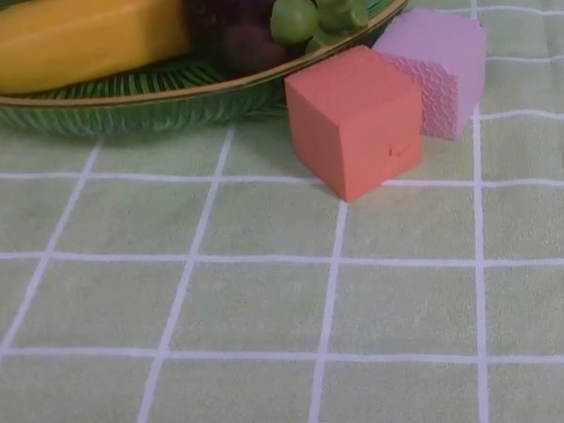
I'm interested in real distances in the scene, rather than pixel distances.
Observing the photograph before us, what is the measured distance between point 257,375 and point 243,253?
50 mm

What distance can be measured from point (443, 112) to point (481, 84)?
0.102 ft

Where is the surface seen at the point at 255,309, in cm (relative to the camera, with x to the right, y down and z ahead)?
(-0.8, 3.1, 28.3)

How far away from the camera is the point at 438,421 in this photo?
0.806ft

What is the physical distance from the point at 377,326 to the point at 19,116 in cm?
14.6

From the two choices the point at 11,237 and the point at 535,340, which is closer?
the point at 535,340

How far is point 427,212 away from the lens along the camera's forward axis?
0.304 metres

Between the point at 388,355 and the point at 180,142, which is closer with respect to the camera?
the point at 388,355

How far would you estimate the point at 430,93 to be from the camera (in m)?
0.319

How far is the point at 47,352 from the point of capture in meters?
0.282

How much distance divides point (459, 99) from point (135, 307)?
0.439 feet

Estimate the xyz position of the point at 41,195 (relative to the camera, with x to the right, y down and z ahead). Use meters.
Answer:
(-0.085, -0.006, 0.334)

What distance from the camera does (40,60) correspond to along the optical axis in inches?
13.82

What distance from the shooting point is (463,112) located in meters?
0.327

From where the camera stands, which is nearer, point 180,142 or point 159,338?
point 159,338

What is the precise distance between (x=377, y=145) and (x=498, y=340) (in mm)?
82

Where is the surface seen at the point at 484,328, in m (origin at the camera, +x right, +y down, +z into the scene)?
(0.062, 0.036, 0.266)

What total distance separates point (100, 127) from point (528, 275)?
155mm

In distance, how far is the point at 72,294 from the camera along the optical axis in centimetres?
29.8

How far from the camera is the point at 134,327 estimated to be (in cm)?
28.4

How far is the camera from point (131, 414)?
261mm
